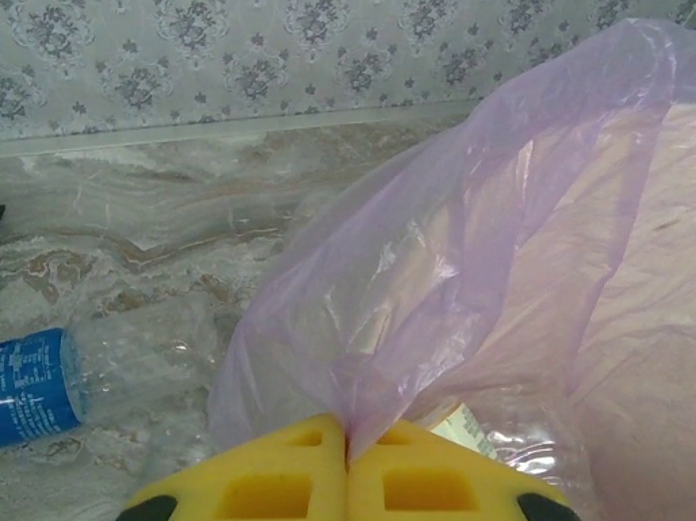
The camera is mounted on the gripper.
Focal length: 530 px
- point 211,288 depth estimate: 43.7 centimeters
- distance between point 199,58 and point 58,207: 18.8 centimeters
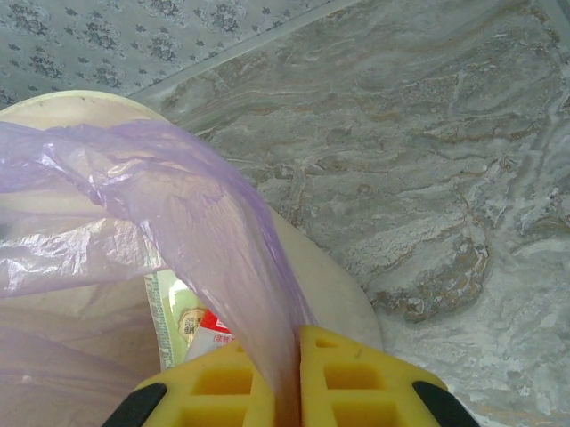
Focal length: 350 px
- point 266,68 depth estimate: 49.6 centimeters
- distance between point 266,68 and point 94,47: 26.7 centimeters
